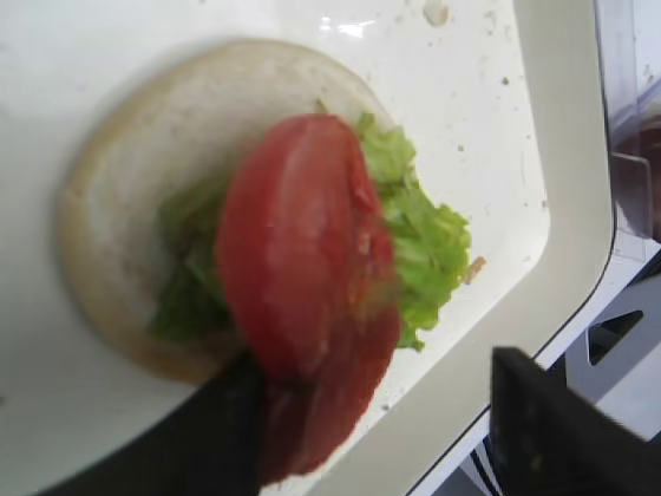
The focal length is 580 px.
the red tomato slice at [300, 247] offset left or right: left by 14 millimetres
